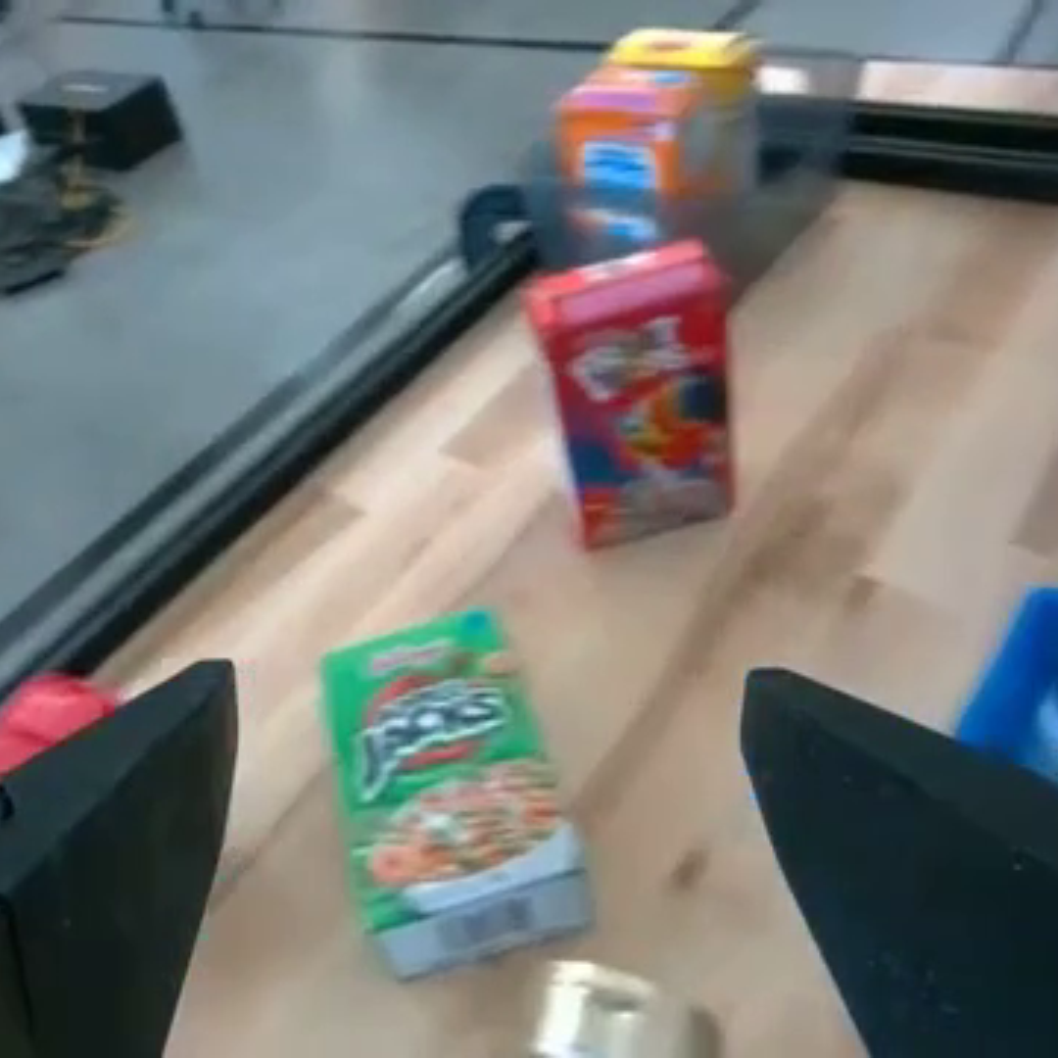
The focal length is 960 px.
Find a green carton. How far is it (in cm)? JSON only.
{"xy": [445, 771], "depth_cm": 33.9}
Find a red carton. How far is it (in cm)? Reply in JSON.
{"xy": [639, 395], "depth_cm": 39.5}
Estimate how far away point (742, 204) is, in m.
0.53
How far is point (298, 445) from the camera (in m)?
0.54
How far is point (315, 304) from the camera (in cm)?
259.2
